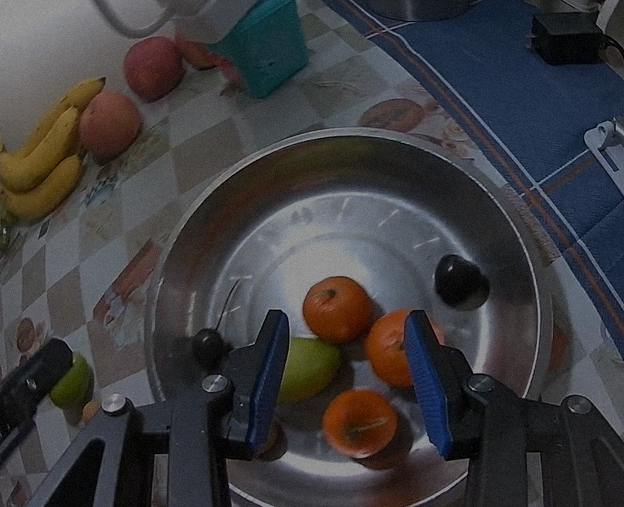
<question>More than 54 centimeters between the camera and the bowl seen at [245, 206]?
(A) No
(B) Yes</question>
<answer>A</answer>
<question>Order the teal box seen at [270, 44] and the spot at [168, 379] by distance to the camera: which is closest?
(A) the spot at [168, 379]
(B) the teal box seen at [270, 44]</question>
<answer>A</answer>
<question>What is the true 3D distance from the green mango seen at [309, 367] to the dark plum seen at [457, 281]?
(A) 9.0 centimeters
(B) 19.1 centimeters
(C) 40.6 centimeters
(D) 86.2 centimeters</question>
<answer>A</answer>
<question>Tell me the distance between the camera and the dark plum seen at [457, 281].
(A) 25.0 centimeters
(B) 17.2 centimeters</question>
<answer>B</answer>
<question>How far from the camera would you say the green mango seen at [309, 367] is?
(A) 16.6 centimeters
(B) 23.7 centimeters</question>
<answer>A</answer>
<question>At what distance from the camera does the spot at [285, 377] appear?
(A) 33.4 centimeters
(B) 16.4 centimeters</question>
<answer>B</answer>
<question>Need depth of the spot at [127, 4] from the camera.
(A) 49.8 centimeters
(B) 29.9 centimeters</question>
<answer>B</answer>
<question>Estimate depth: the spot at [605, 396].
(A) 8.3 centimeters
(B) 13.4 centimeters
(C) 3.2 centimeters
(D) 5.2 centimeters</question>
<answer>B</answer>
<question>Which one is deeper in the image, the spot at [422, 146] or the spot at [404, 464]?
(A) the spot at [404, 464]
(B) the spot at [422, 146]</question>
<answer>B</answer>
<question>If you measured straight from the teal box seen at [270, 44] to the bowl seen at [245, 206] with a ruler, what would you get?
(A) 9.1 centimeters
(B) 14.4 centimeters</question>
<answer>B</answer>
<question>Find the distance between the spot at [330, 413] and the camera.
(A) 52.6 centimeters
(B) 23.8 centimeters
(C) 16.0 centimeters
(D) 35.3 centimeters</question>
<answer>C</answer>
